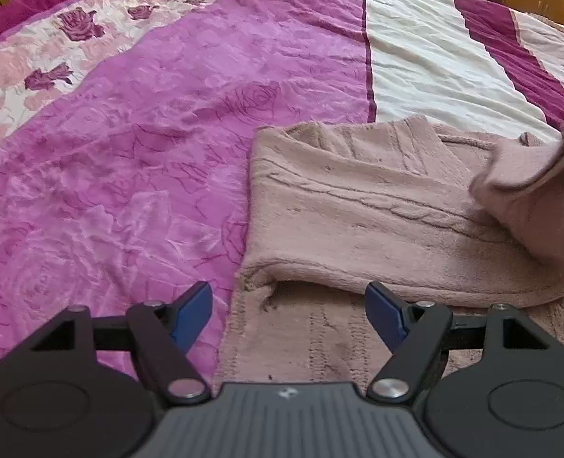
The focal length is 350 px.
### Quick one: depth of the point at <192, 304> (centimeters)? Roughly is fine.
It's about 12 cm away.

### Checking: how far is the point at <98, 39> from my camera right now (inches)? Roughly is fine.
21 in or so.

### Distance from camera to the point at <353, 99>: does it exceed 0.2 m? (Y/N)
Y.

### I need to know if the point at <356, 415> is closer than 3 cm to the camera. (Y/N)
N.

